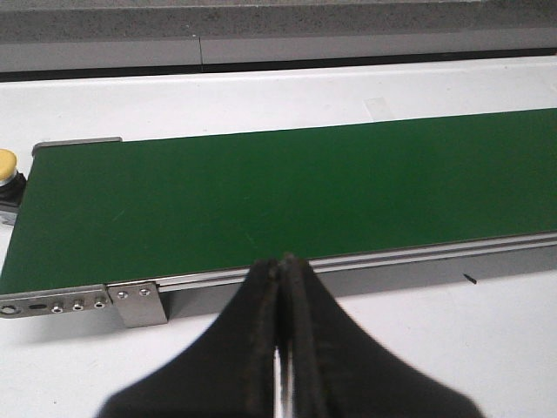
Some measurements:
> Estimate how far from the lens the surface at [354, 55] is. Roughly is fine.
In camera coordinates, the surface at [354, 55] has a depth of 62 centimetres.
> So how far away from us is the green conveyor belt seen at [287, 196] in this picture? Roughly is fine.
From the viewpoint of this photo, the green conveyor belt seen at [287, 196] is 37 centimetres away.
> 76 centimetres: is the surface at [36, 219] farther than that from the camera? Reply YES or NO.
NO.
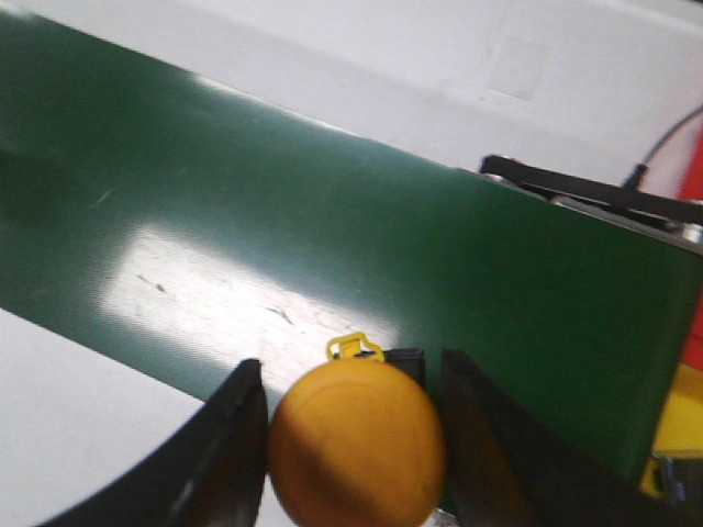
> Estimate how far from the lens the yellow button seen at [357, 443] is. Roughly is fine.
In camera coordinates, the yellow button seen at [357, 443] has a depth of 10 centimetres.
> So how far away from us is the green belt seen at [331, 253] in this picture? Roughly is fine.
From the viewpoint of this photo, the green belt seen at [331, 253] is 26 centimetres away.
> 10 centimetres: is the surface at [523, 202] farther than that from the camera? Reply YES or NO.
YES.
